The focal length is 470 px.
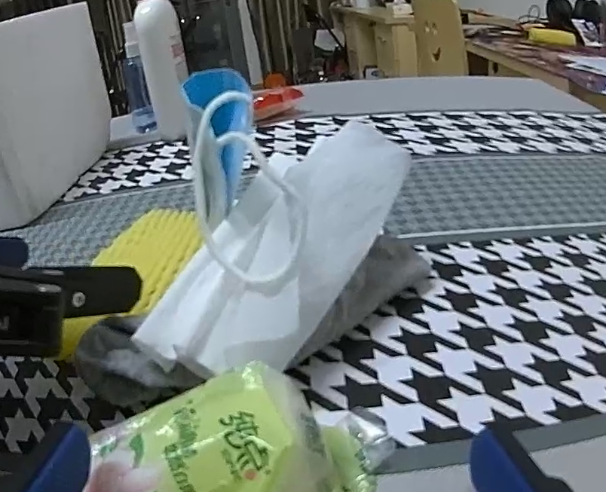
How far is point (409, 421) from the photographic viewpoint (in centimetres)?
13.7

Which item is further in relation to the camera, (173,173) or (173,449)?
(173,173)

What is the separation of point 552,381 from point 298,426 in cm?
9.7

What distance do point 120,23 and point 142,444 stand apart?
3806 millimetres

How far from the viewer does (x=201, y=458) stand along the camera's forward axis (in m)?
0.102

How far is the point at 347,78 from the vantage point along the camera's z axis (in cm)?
235.3

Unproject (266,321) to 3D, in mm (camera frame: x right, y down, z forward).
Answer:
(-11, 22, 134)

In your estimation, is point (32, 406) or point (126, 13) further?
point (126, 13)

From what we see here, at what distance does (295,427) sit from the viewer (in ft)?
0.352

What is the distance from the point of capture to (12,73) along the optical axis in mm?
252

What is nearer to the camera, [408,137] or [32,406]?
[32,406]

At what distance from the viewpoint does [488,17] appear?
168.5cm

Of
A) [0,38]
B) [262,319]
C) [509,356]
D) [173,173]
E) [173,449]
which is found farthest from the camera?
[173,173]

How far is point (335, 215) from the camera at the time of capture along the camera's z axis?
0.158 meters

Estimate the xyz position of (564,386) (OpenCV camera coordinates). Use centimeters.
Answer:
(9.4, 4.7, 13.9)

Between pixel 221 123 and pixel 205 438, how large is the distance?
10.1cm

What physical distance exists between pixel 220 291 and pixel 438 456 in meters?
0.084

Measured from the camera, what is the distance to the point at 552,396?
0.136 meters

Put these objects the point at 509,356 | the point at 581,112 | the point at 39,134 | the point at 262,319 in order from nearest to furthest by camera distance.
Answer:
the point at 262,319 < the point at 509,356 < the point at 39,134 < the point at 581,112

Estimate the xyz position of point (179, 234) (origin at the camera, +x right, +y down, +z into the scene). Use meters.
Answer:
(-0.062, -0.006, 0.225)

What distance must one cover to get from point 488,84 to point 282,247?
0.470 metres

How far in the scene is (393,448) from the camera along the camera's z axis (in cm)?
12.9

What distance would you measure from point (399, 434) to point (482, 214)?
0.489ft
